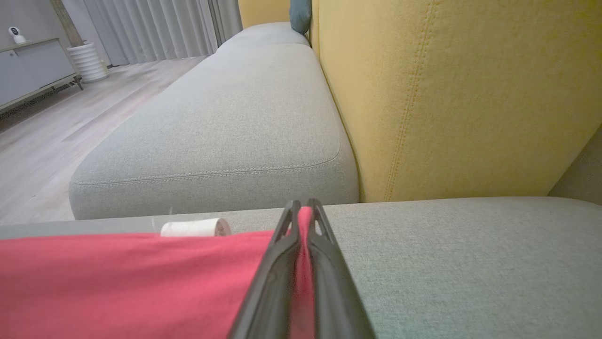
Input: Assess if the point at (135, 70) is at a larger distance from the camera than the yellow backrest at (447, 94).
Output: Yes
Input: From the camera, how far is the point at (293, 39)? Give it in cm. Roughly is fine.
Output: About 130 cm
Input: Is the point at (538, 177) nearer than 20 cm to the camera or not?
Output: No
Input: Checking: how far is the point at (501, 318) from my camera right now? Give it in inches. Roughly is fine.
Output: About 6 in
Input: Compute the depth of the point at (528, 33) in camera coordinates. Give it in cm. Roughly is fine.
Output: About 21 cm
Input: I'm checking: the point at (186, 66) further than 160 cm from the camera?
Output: Yes
